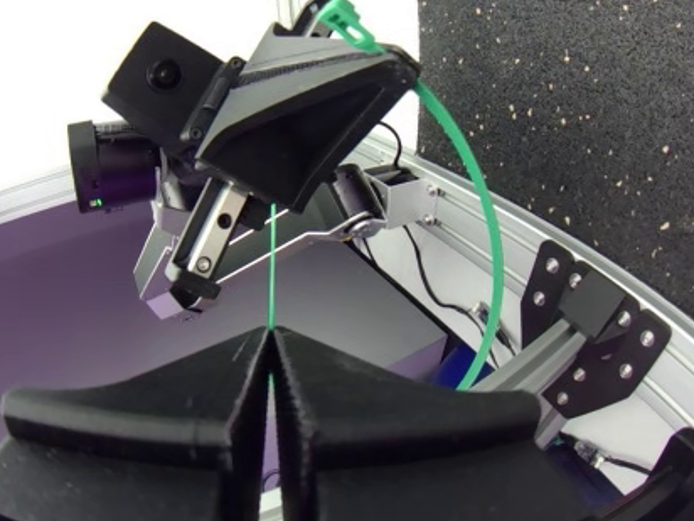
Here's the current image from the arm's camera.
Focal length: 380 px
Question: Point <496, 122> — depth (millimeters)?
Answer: 365

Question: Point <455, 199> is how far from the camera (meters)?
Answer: 0.435

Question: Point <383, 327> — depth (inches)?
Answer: 62.0

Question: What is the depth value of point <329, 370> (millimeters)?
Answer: 71

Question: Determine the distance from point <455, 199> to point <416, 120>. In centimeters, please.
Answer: 12.9

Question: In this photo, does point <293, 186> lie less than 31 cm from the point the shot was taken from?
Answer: Yes

